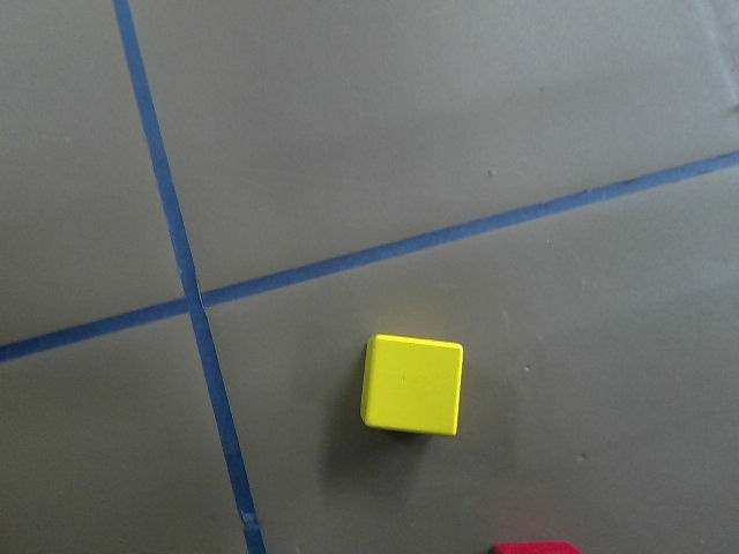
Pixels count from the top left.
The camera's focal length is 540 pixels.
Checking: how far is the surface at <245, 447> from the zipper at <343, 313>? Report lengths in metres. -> not found
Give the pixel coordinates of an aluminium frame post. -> not found
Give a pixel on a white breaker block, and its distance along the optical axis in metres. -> no white breaker block visible
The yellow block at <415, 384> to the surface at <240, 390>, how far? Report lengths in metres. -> 0.111 metres
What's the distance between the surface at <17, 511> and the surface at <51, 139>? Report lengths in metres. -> 0.224 metres
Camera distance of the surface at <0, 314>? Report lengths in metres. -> 0.320 metres
